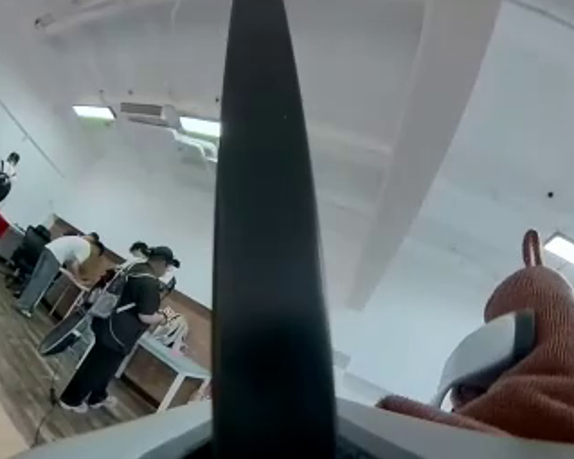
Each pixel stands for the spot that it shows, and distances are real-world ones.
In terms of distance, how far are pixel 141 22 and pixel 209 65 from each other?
3.694 ft

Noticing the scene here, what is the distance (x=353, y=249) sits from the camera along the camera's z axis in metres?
3.686

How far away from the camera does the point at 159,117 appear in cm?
301.7

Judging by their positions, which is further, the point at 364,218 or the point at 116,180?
the point at 116,180

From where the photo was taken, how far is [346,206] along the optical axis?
3853 mm

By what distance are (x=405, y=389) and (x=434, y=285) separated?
4.550ft

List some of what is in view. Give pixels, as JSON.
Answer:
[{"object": "cloth", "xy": [549, 371]}]

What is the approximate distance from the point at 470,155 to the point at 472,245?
127.8 cm

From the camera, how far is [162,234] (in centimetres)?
420.6

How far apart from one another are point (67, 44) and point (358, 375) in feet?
22.691

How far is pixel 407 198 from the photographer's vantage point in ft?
4.846

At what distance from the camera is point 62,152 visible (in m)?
4.715

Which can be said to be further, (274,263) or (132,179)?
(132,179)

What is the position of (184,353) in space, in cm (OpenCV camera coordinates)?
(-134.3, 161.1, 318.5)

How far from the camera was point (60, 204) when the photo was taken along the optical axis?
4.807 m

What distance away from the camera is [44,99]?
159.67 inches

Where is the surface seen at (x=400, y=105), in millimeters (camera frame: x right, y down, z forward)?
(1066, -1187, 2409)

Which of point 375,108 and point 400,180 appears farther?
point 375,108
